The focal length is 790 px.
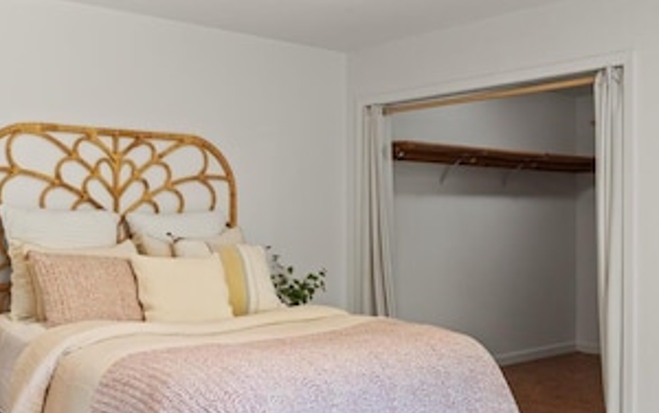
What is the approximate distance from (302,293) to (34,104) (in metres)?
1.94

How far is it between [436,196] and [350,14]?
2053 mm

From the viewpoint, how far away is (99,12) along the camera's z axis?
4.24 meters

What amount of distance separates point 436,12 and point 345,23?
0.54 meters

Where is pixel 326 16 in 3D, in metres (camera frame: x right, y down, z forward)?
(-0.02, -1.07, 4.49)

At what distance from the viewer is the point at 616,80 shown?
13.1ft

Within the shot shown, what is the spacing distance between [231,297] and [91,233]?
798mm

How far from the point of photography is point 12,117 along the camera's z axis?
12.9 ft

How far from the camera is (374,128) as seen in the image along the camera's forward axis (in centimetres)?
527

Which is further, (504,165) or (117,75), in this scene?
(504,165)

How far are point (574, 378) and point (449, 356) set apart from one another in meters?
3.28

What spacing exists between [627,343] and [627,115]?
3.62 ft

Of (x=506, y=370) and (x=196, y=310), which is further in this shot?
(x=506, y=370)

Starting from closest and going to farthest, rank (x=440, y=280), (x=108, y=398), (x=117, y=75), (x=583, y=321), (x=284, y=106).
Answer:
(x=108, y=398)
(x=117, y=75)
(x=284, y=106)
(x=440, y=280)
(x=583, y=321)

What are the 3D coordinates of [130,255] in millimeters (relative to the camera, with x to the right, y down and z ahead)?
(-961, 238, 3785)

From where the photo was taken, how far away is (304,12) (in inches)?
173

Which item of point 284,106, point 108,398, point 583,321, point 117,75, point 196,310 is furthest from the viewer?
point 583,321

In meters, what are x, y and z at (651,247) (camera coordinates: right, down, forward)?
(1.52, 0.19, 3.85)

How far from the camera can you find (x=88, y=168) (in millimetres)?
4205

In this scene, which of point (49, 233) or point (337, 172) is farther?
point (337, 172)

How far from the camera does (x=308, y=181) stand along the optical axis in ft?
17.3

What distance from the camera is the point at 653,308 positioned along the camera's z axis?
3.84 metres

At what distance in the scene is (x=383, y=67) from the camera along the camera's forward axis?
205 inches
